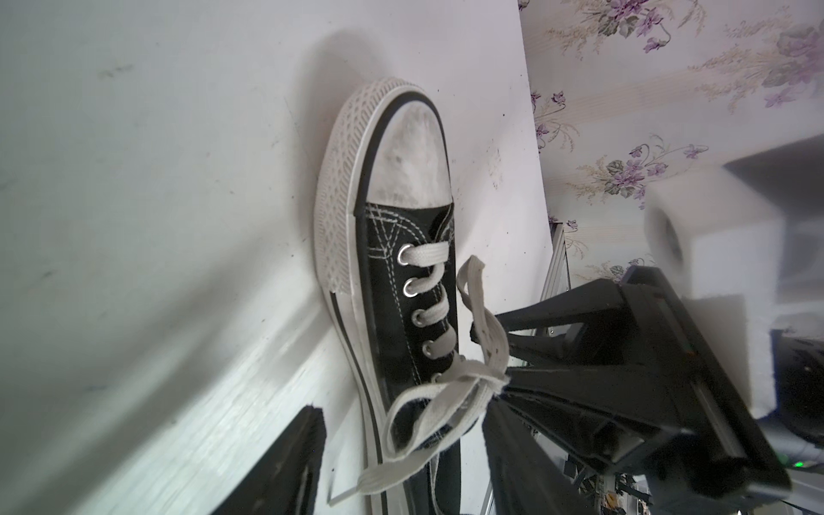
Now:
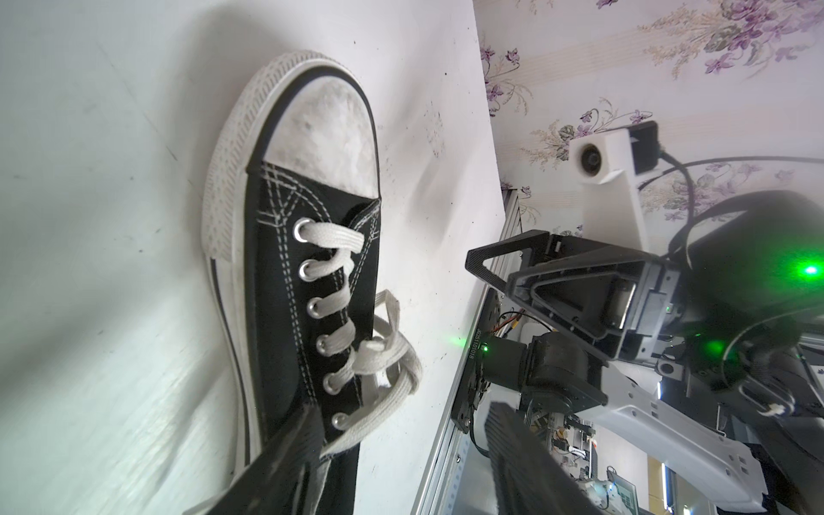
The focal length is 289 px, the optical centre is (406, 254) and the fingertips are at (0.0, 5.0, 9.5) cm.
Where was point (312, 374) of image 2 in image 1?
[420, 374]
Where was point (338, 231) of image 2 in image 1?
[433, 250]
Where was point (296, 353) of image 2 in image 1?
[407, 358]
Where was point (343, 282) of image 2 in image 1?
[441, 293]
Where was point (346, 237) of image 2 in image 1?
[439, 252]
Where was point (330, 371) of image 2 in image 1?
[437, 371]
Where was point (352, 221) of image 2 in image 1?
[438, 231]
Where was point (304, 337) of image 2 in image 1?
[411, 343]
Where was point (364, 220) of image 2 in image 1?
[447, 228]
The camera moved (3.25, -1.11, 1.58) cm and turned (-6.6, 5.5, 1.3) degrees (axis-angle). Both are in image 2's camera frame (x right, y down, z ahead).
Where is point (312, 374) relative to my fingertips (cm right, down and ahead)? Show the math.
Match in image 1: (420, 374)
Lens distortion: small
With the camera's turn undone = (420, 374) rotated by (6.6, -5.5, -1.3) degrees = (394, 337)
Parallax in x = 394 - 312 = 82 px
Pixels from centre = 394 - 406 = -12 px
Depth = (focal length · move right - pixels from centre · move ahead) / parallax = (289 · 3.25 - (-12) · 1.58) / 82 = (939.25 - (-18.96)) / 82 = 958.21 / 82 = 11.7 cm
Right of the camera ≈ -3.8 cm
Down from the camera ≈ 4.6 cm
Offset = (right, down, depth) - fingertips = (-3.8, 4.6, 11.7) - (0.0, 5.0, 9.5) = (-3.8, -0.4, 2.2) cm
Between the fingers? no
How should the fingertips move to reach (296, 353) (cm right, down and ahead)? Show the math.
Match in image 1: (407, 358)
Lens distortion: small
With the camera's turn undone = (407, 358) rotated by (6.6, -5.5, -1.3) degrees = (382, 322)
Parallax in x = 382 - 296 = 86 px
Pixels from centre = 382 - 406 = -24 px
Depth = (focal length · move right - pixels from centre · move ahead) / parallax = (289 · 3.25 - (-24) · 1.58) / 86 = (939.25 - (-37.92)) / 86 = 977.17 / 86 = 11.4 cm
Right of the camera ≈ -4.4 cm
Down from the camera ≈ 3.7 cm
Offset = (right, down, depth) - fingertips = (-4.4, 3.7, 11.4) - (0.0, 5.0, 9.5) = (-4.4, -1.3, 1.9) cm
Between the fingers? no
